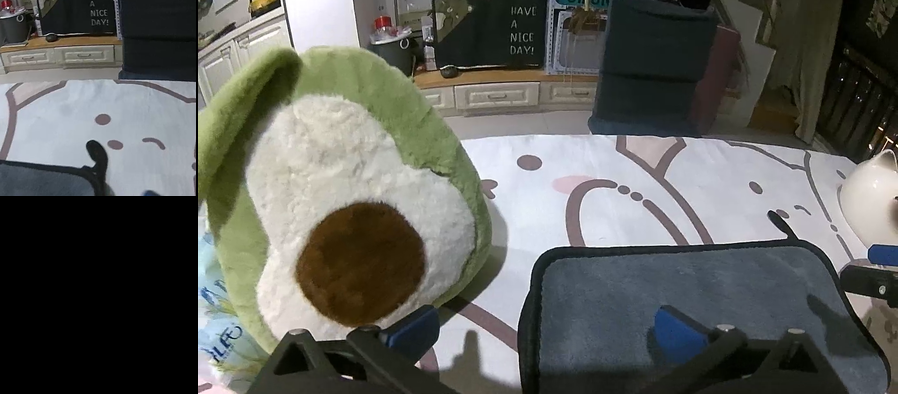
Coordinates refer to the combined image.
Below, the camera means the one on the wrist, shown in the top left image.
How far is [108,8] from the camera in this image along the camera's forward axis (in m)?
1.745

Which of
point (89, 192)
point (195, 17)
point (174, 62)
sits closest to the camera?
point (89, 192)

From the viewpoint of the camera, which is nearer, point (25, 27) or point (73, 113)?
point (73, 113)

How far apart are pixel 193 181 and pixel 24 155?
0.610 ft

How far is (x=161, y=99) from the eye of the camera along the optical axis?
1.056 ft

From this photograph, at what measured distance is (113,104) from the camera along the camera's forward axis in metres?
0.316

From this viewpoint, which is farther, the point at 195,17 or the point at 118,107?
the point at 195,17

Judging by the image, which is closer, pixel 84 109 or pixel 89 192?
pixel 89 192

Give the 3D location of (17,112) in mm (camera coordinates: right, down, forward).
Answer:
(-111, 18, 315)

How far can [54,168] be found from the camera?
222 mm

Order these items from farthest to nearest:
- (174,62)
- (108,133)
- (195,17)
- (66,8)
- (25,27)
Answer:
(25,27)
(66,8)
(174,62)
(195,17)
(108,133)

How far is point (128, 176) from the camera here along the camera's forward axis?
221 millimetres

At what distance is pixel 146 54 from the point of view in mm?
978

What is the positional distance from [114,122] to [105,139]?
0.030m

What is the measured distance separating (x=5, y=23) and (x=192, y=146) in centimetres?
195.4

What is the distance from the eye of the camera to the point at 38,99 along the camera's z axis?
0.337 metres

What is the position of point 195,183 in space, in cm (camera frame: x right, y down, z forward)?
(10.0, 8.0, 20.8)

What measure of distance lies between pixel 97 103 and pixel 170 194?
0.162 meters

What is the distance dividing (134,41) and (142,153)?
76.4 centimetres

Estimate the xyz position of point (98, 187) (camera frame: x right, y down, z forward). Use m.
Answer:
(0.001, 0.077, 0.195)

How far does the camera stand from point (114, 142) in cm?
26.1

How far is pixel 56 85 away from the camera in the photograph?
1.197ft

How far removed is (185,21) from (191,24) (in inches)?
1.21
